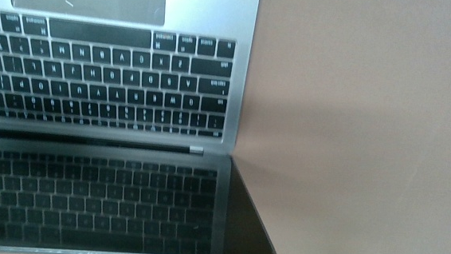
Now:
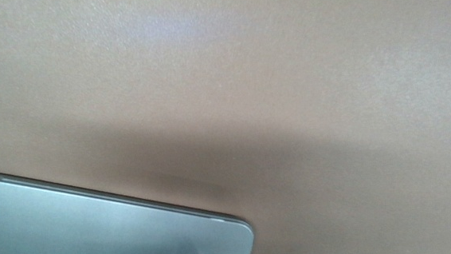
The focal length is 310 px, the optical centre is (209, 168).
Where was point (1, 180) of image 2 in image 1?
out of view
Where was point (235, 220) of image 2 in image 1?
out of view
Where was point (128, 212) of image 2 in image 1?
out of view
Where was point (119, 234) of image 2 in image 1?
out of view
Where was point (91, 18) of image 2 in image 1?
out of view
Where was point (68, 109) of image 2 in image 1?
out of view
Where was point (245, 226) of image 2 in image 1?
out of view
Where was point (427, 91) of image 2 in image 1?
out of view
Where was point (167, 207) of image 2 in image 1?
out of view
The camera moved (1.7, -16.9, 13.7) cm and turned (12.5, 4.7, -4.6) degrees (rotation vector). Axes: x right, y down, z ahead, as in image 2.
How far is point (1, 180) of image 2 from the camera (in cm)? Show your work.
Match in image 1: out of view, so can't triangulate
Estimated depth ≈ 14.5 cm
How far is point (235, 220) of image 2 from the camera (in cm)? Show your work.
Match in image 1: out of view, so can't triangulate
Estimated depth ≈ 16.4 cm
